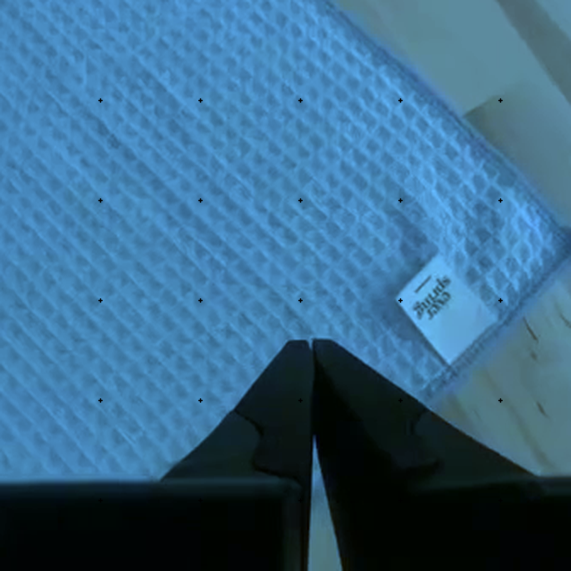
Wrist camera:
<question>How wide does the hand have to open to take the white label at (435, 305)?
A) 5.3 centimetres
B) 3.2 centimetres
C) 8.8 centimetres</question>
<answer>B</answer>
